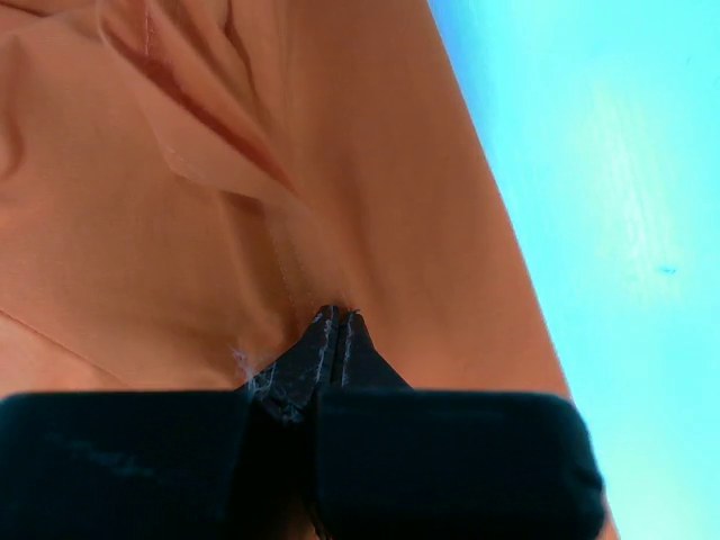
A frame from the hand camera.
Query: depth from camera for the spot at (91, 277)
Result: 15.4 centimetres.
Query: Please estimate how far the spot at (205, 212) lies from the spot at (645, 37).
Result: 14.9 centimetres.
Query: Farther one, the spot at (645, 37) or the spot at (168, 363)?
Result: The spot at (168, 363).
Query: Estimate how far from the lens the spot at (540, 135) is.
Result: 14.4 centimetres.
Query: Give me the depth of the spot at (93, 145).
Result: 14.3 centimetres.
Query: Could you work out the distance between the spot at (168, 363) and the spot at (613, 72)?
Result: 17.9 centimetres.
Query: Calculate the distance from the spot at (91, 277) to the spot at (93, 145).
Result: 4.5 centimetres.
